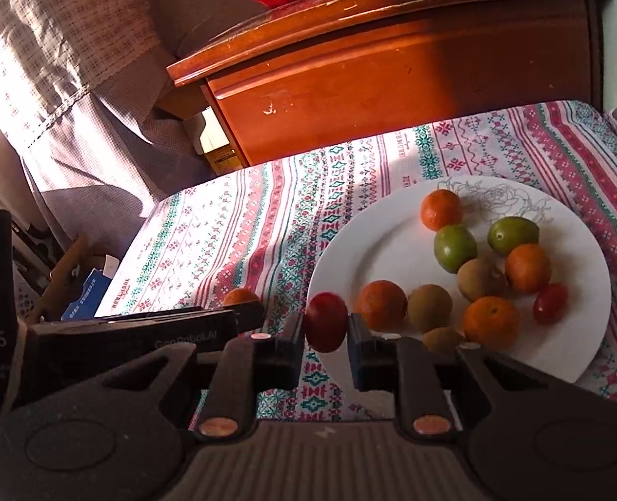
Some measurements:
Q: What depth does the camera see the spot at pixel (112, 482) at? Measure in millimetres.
A: about 40 millimetres
Q: What's the depth to the spot at pixel (584, 165)? Measure in millimetres.
A: about 246 millimetres
Q: Let me know the depth of the spot at pixel (317, 340). Measure in millimetres.
A: about 137 millimetres
Q: Measure the spot at pixel (584, 165) to the spot at pixel (406, 30), straight line. Measure in millimetres.
A: about 211 millimetres
Q: How far does the spot at pixel (406, 30) lie from the point of view of this shot? Measure in millimetres.
A: about 296 millimetres
Q: Is the spot at pixel (404, 210) less than 200 millimetres from the camera? Write 1 for yes and 0 for no.
A: 0
